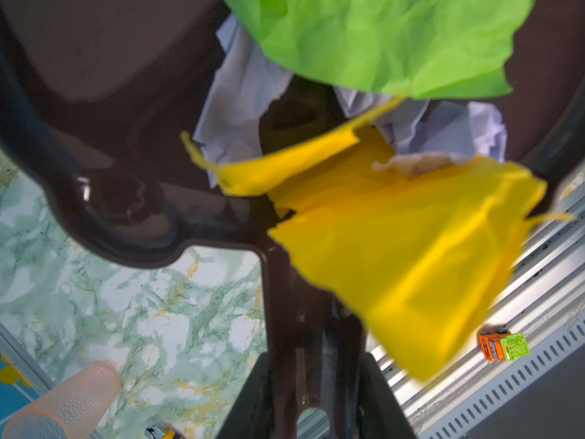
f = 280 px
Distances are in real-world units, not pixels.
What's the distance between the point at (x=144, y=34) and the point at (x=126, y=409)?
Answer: Straight line: 52.4 centimeters.
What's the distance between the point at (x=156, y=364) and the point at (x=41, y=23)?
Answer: Straight line: 45.5 centimeters.
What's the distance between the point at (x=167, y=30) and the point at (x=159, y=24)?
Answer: Straight line: 0.2 centimeters.
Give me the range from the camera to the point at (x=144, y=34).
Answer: The depth is 7.0 centimeters.
